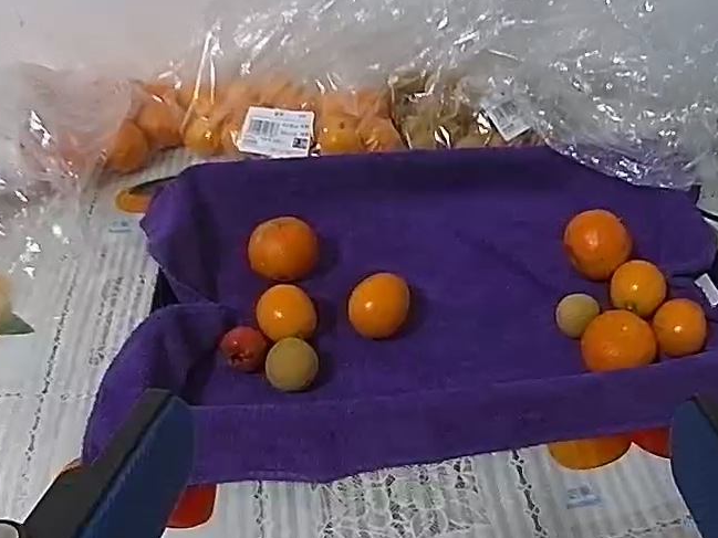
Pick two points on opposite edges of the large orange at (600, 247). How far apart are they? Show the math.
True size ≈ 4.0 cm
Edge pixels: (572, 218), (619, 266)
Size in the image = √((619 - 572)² + (266 - 218)²) = 67 px
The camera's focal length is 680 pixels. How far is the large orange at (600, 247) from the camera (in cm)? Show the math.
Depth = focal length · true size / size in the image = 680 · 4.0 / 67 = 40.6 cm
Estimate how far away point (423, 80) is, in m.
0.530
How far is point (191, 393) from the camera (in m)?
0.326
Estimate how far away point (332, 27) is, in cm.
52.3
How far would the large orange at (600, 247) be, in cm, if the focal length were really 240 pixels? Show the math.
Depth = focal length · true size / size in the image = 240 · 4.0 / 67 = 14.3 cm
